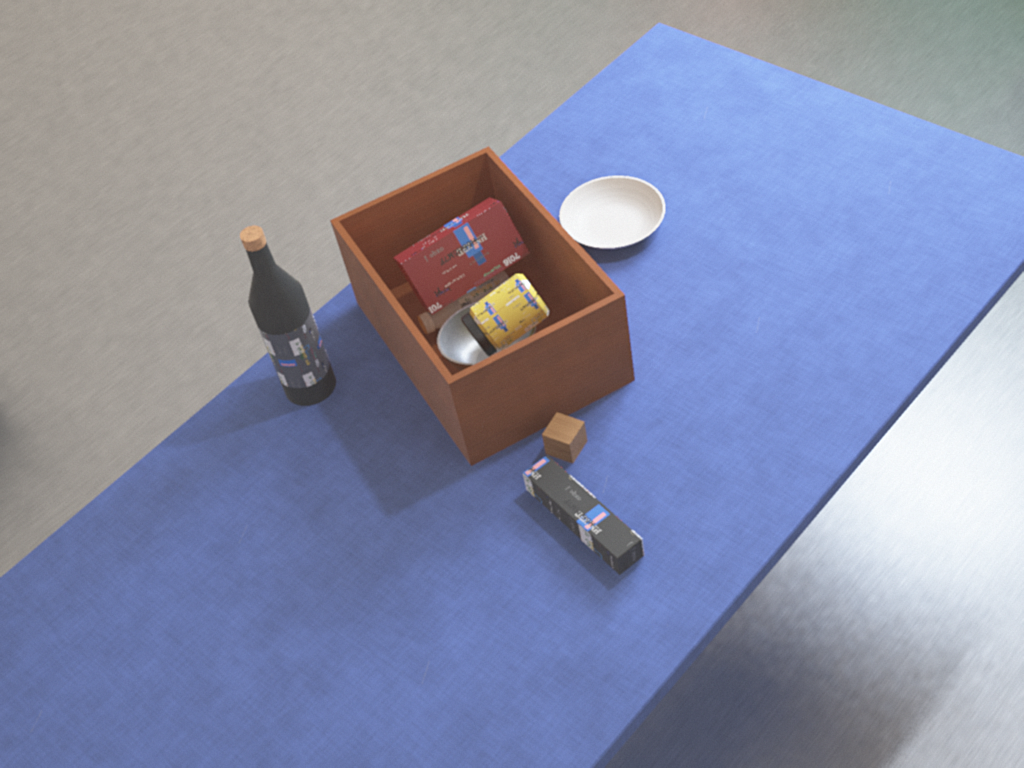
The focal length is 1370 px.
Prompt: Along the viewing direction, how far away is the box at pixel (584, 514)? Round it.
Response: 1.7 metres

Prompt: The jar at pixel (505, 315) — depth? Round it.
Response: 1.8 metres

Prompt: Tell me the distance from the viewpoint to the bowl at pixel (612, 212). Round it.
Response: 2.1 metres

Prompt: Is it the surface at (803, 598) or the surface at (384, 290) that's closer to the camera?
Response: The surface at (384, 290)

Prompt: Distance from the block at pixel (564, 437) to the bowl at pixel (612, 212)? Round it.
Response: 0.5 metres

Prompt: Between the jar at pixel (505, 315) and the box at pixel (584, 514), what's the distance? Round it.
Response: 0.3 metres

